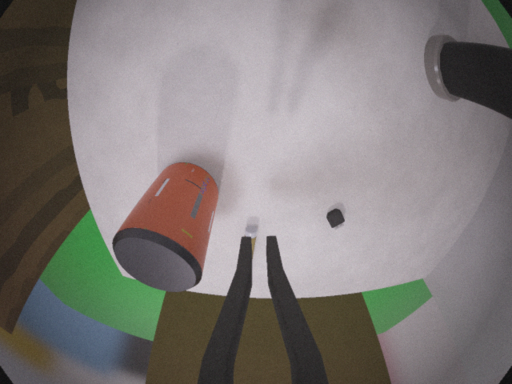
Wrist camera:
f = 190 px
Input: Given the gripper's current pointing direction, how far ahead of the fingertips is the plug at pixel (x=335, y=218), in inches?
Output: Estimated 3.1 inches.
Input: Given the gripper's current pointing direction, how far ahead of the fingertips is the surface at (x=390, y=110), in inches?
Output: Estimated 3.6 inches.
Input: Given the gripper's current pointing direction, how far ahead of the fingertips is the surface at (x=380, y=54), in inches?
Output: Estimated 3.6 inches.
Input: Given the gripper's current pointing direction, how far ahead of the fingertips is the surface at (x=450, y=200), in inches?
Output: Estimated 3.7 inches.
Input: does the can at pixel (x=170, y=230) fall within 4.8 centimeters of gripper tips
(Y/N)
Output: N
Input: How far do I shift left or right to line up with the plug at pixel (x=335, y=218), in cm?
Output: Best guess: 10.0 centimeters to the right.
